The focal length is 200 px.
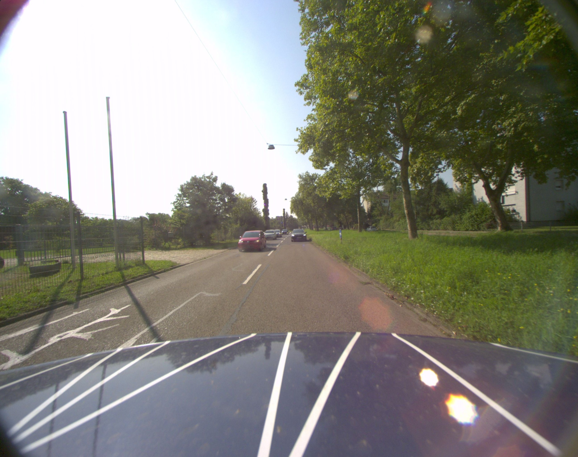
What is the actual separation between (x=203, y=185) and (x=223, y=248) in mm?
9532

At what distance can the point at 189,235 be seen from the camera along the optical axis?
827 inches

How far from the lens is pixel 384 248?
871 centimetres

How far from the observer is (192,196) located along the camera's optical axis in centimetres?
2430

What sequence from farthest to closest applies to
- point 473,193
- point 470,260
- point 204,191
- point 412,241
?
1. point 473,193
2. point 204,191
3. point 412,241
4. point 470,260

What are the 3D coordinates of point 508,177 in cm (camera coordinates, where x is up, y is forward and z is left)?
(634, 2410, -2589)

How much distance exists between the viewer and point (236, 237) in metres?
30.9

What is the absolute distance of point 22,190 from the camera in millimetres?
45510

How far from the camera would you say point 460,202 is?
31653 millimetres

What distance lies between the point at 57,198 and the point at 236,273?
1812 inches

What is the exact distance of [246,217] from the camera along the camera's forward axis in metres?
40.9

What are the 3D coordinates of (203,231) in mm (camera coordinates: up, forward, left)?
(-76, 20804, 8935)

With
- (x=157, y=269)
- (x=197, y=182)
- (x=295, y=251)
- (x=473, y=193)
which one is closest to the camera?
(x=157, y=269)

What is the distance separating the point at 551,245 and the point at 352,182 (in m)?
15.3

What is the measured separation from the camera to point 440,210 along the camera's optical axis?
35646 mm

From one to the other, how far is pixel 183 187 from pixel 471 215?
125 ft

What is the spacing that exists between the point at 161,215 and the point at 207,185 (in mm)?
24197

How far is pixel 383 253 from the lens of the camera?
24.6 feet

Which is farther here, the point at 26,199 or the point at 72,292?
the point at 26,199

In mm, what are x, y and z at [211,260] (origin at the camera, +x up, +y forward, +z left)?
(-1661, 11539, 4494)

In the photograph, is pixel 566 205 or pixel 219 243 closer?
pixel 219 243

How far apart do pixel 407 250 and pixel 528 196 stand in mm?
33406
